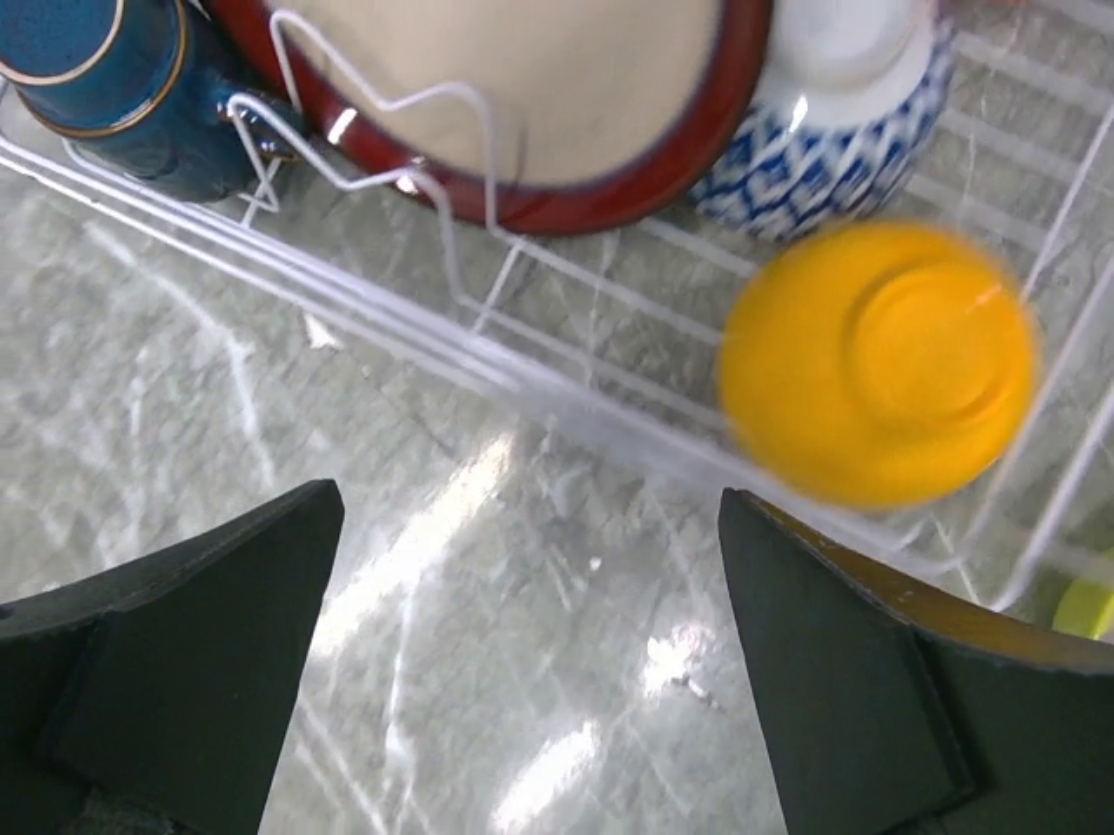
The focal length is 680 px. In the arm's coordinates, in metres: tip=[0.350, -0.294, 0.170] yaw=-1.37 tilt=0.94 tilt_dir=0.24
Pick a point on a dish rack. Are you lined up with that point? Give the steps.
Dish rack: at (613, 373)
Going straight down, the gripper lands at: (566, 483)
Error right in the picture ≈ 0.021 m
Error up in the picture ≈ 0.048 m
Picture right, in the arm's axes = (cos(yaw), sin(yaw)) = (cos(-1.37), sin(-1.37)) = (0.199, -0.980)
Picture up, in the arm's axes = (-sin(yaw), cos(yaw)) = (0.980, 0.199)
Move = error right × picture right + error up × picture up = 0.021 × (0.199, -0.980) + 0.048 × (0.980, 0.199) = (0.051, -0.011) m
New position = tip + move = (0.350, -0.294) + (0.051, -0.011) = (0.401, -0.305) m
Distance to move = √(0.051² + (-0.011)²) = 0.052 m
Lined up (within 0.02 m)? 0.052 ≥ 0.02, so no
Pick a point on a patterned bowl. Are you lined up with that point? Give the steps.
Patterned bowl: at (841, 117)
Going straight down, the gripper lands at: (566, 483)
Error right in the picture ≈ 0.097 m
Error up in the picture ≈ 0.126 m
Picture right, in the arm's axes = (cos(yaw), sin(yaw)) = (cos(-1.37), sin(-1.37)) = (0.199, -0.980)
Picture up, in the arm's axes = (-sin(yaw), cos(yaw)) = (0.980, 0.199)
Move = error right × picture right + error up × picture up = 0.097 × (0.199, -0.980) + 0.126 × (0.980, 0.199) = (0.143, -0.070) m
New position = tip + move = (0.350, -0.294) + (0.143, -0.070) = (0.493, -0.364) m
Distance to move = √(0.143² + (-0.070)²) = 0.159 m
Lined up (within 0.02 m)? 0.159 ≥ 0.02, so no
